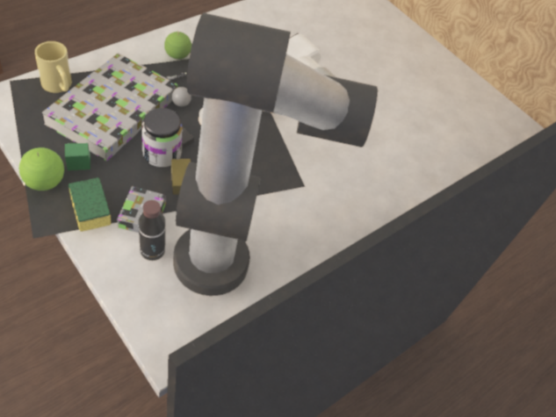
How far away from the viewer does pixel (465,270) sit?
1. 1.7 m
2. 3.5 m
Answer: 1
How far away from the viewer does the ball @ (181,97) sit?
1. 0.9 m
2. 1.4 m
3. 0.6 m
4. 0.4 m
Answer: 2
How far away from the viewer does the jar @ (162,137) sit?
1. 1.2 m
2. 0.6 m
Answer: 1
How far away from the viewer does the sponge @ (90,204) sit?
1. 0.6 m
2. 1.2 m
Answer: 2
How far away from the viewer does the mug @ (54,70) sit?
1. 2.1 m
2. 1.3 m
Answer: 2
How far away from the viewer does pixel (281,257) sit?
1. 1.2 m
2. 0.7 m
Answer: 1
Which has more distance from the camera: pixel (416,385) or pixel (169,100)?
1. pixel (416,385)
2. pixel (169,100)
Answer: 1
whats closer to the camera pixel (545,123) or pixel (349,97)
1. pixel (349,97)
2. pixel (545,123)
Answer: 1
